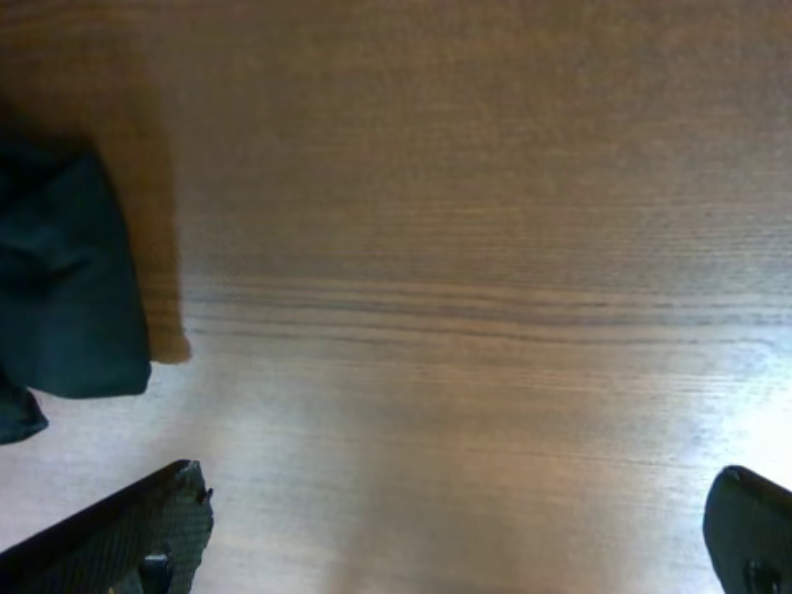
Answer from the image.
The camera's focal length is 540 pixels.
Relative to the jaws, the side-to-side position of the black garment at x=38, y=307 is 229 mm to the left.
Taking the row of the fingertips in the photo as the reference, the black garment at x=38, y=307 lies above it.
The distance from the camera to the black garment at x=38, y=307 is 288 mm.
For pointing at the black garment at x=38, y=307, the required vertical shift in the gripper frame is down.
